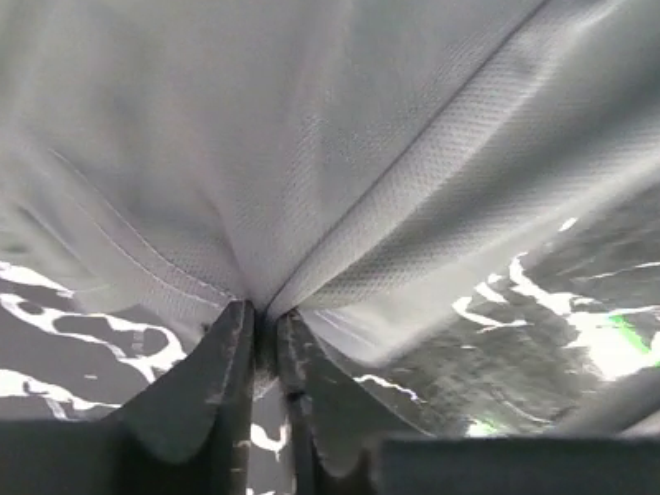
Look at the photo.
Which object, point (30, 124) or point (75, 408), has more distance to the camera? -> point (75, 408)
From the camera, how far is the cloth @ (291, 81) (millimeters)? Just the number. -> 188
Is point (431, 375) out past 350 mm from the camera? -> nope
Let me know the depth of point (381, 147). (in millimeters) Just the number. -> 189
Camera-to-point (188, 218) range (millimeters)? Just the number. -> 213
